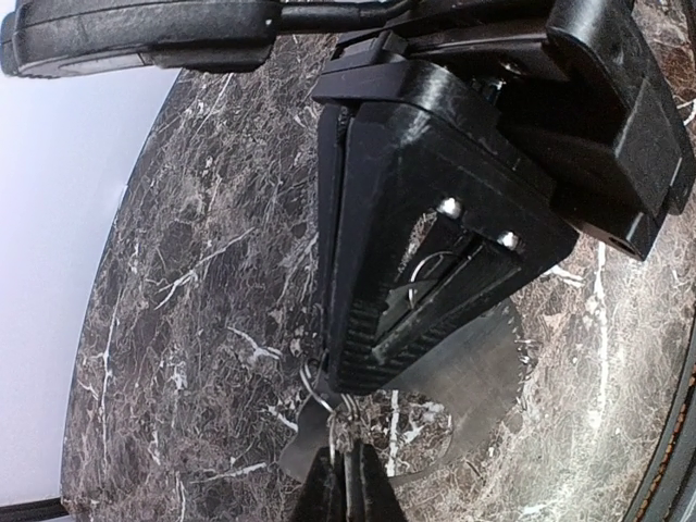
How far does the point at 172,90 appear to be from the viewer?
1.697ft

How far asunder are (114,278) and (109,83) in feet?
0.981

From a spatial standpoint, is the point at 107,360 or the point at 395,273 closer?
the point at 395,273

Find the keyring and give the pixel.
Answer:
(314,388)

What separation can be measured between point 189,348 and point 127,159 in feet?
1.126

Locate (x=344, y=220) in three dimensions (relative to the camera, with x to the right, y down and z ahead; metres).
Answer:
(0.001, -0.009, 0.082)

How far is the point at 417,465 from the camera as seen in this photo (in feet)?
0.884

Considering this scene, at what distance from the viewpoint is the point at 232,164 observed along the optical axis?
0.417m

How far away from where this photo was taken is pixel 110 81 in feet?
1.477

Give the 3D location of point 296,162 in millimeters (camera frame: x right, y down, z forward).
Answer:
(-45, -105, 381)

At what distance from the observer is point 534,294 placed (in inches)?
10.38

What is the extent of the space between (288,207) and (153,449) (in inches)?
13.26

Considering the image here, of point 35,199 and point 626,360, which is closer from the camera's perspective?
point 626,360

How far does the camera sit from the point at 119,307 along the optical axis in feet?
1.489

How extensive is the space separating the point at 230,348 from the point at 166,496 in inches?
8.71

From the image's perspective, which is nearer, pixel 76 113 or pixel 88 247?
pixel 76 113

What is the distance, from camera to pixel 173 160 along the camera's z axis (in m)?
0.468

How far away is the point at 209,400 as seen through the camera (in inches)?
14.24
